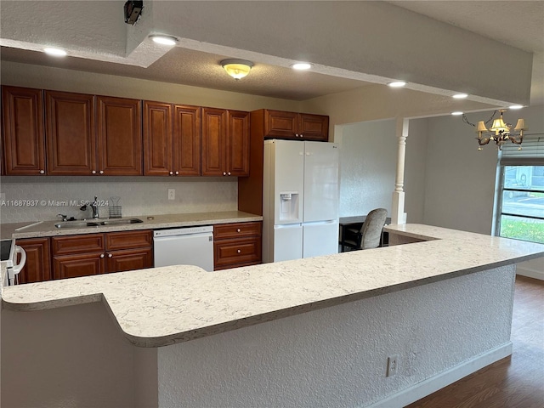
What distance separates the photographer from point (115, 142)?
357cm

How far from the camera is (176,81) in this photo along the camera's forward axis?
156 inches

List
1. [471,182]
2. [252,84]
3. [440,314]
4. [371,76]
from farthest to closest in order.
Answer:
[471,182] → [252,84] → [440,314] → [371,76]

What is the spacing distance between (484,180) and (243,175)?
4.02 meters

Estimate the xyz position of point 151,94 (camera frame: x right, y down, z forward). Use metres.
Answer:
(-1.33, -1.21, 4.00)

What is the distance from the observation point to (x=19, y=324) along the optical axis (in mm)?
1459

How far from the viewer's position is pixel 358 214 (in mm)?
5871

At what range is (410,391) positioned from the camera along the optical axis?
2176mm

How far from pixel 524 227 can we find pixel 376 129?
264 centimetres

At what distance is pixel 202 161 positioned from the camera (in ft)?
13.4

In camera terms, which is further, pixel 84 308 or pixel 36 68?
pixel 36 68

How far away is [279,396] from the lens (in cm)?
167

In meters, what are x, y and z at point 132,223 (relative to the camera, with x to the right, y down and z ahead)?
(-1.44, 0.20, 3.73)

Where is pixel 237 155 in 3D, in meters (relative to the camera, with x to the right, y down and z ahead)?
(-0.41, -0.57, 4.31)

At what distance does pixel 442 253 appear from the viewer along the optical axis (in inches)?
93.6

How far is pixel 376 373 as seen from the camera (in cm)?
201

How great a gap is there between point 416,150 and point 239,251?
4.14m

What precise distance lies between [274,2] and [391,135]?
5.00 m

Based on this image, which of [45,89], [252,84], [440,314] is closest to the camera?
[440,314]

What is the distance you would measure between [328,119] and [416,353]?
3.16 meters

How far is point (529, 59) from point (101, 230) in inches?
148

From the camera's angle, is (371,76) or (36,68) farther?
(36,68)

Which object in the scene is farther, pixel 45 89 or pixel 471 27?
pixel 45 89
